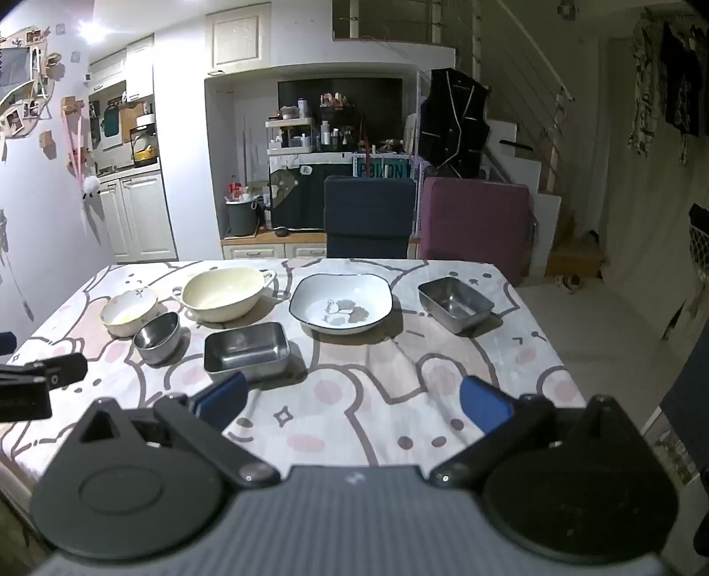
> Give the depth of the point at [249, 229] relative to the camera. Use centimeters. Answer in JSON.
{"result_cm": 238.0}
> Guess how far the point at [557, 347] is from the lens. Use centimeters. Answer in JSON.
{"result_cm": 168.2}
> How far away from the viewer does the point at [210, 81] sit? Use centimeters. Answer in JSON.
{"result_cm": 177.7}
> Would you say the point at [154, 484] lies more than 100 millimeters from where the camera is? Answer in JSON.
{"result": false}
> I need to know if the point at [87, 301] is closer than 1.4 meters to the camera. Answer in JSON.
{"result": true}
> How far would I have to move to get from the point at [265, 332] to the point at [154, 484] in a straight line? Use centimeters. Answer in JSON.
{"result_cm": 50.9}
